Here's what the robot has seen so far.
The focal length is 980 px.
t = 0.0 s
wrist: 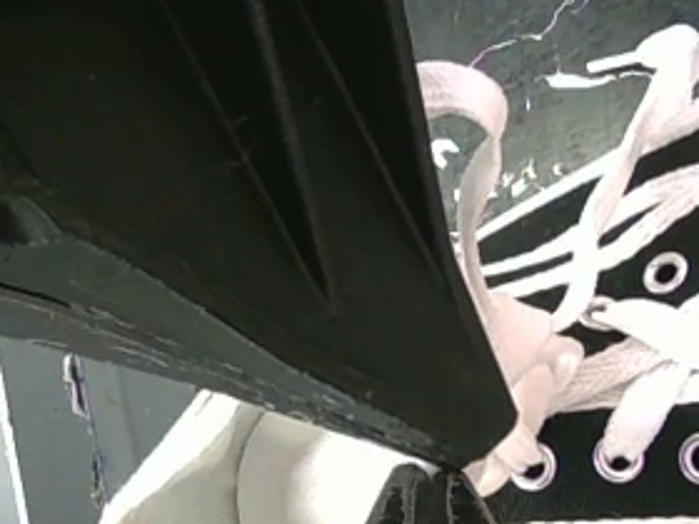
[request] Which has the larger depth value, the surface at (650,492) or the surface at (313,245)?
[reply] surface at (650,492)
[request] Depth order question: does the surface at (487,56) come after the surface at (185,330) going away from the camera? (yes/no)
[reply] Yes.
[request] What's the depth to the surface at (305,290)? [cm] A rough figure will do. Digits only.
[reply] 12
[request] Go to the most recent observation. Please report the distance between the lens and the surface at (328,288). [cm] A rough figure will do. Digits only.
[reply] 12
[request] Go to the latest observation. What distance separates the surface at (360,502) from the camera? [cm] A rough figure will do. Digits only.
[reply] 24
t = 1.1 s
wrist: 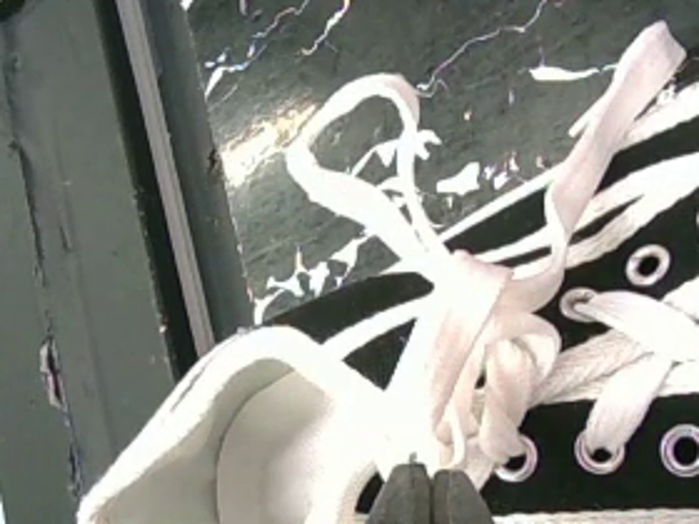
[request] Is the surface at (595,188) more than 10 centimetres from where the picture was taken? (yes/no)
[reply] Yes.
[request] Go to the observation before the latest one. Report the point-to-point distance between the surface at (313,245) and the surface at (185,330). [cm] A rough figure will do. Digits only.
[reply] 2
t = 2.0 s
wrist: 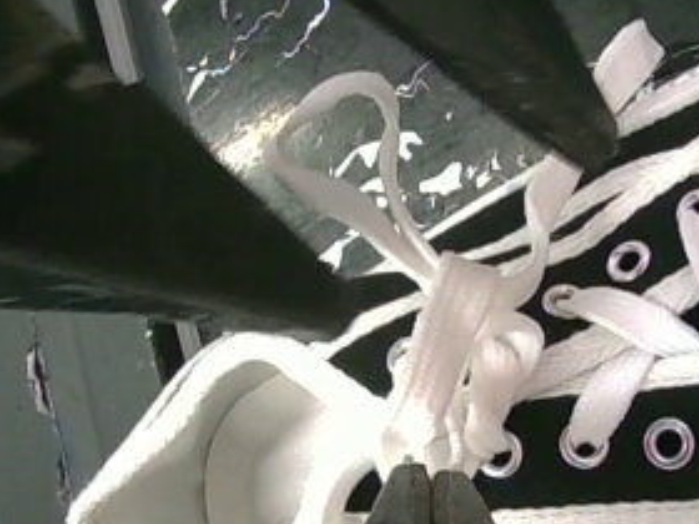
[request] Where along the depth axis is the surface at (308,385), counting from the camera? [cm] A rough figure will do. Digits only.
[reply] 19
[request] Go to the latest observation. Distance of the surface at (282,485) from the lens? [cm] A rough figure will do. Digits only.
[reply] 25
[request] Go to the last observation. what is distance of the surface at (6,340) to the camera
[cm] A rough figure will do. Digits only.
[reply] 40
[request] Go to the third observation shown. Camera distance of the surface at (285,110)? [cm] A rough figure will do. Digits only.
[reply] 31
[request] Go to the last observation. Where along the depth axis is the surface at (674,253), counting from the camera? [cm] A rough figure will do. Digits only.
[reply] 17
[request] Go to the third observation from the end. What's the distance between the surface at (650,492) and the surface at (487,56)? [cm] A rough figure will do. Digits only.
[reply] 14
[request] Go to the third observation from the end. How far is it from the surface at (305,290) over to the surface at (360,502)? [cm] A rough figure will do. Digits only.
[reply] 13
